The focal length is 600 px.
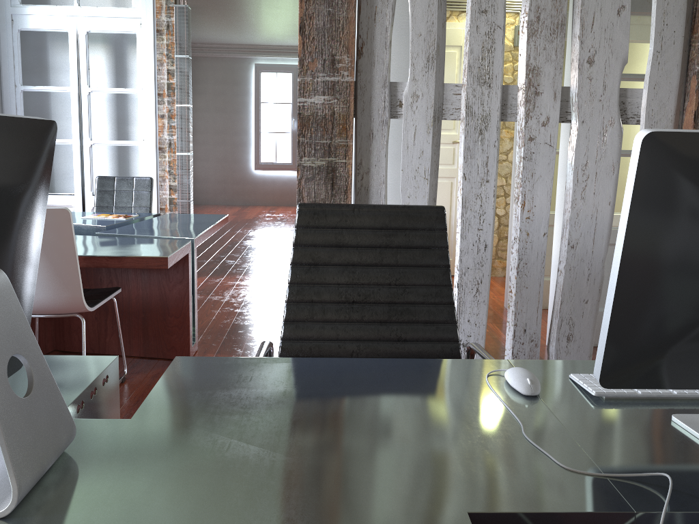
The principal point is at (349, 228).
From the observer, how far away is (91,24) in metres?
4.93

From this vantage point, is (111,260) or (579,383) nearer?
(579,383)

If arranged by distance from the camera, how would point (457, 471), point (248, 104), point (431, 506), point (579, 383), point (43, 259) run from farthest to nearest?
point (248, 104)
point (43, 259)
point (579, 383)
point (457, 471)
point (431, 506)

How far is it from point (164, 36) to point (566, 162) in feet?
11.0

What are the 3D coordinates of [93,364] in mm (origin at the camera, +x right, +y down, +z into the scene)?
(-520, 276, 1226)

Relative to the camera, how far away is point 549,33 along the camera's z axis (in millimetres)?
1953

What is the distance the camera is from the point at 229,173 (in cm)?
1163

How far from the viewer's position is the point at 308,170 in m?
1.94

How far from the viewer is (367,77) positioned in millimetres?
1949

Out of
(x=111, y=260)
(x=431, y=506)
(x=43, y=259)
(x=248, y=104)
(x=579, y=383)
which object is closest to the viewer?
(x=431, y=506)

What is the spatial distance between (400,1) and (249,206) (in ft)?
31.4

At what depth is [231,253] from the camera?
6558 millimetres

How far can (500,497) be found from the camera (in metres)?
0.79

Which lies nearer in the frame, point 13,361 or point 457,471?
point 457,471

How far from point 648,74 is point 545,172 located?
0.46 metres

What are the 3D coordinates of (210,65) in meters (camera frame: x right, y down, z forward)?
(-2.61, -3.06, 11.34)

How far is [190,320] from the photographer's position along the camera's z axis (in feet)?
10.7

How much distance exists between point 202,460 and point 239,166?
11.0 m

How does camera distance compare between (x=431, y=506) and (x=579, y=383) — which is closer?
(x=431, y=506)

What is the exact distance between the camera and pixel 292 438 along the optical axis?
0.94 metres

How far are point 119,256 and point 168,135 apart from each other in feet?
8.19

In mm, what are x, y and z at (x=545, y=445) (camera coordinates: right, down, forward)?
(302, 335, 932)

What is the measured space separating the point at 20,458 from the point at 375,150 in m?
1.44
